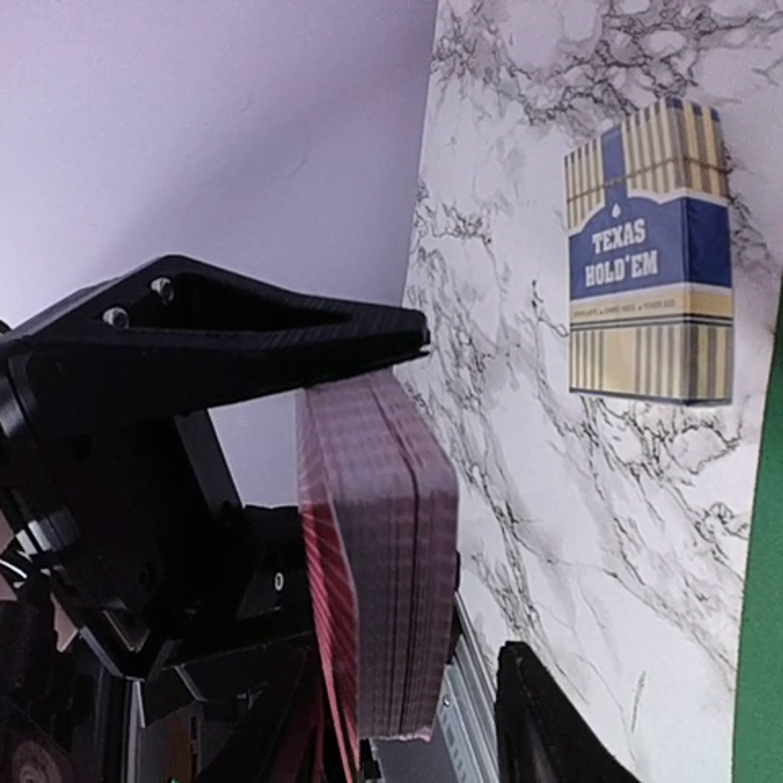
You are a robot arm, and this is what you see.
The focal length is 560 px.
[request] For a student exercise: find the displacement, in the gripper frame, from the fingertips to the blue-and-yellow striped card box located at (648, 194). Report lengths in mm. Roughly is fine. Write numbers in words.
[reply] right: seventy-two millimetres, up: seventy-three millimetres, forward: ninety-eight millimetres
